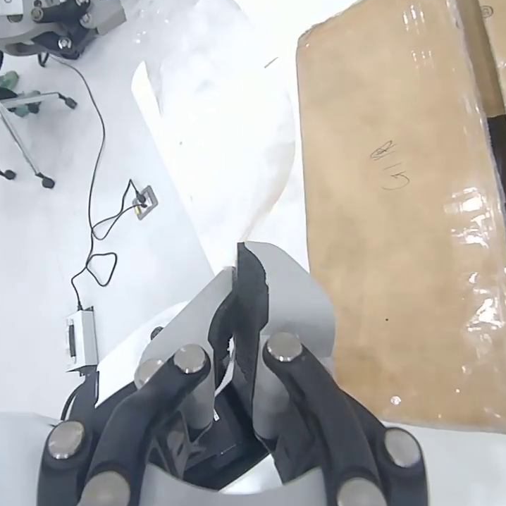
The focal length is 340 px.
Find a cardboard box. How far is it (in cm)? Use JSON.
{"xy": [409, 252], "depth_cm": 20.6}
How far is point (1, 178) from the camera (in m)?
2.040
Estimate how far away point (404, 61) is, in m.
0.222
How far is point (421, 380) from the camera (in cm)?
19.2
